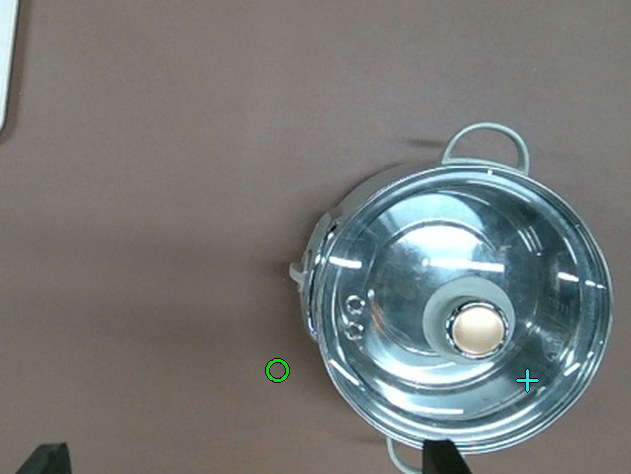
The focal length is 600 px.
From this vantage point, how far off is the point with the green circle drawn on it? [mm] around 630 mm
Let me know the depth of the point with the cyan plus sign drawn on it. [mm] around 541 mm
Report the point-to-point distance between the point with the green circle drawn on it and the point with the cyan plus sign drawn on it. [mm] around 246 mm
